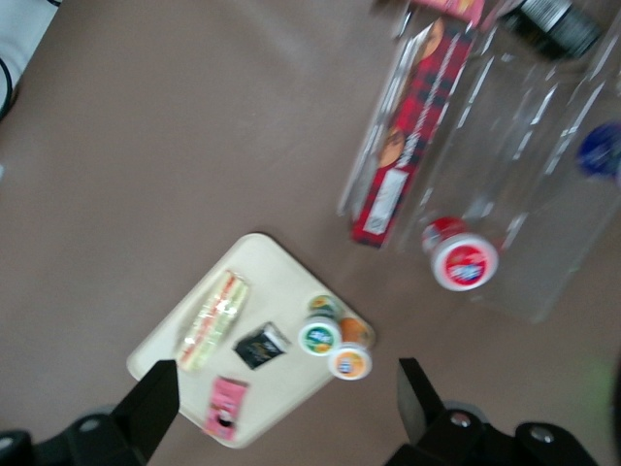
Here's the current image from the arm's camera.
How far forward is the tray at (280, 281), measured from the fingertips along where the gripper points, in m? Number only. 0.419
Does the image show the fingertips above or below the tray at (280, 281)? below
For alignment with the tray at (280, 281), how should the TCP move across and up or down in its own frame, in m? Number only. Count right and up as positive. -0.045, -0.074
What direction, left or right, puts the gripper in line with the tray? left
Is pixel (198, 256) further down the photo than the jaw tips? no
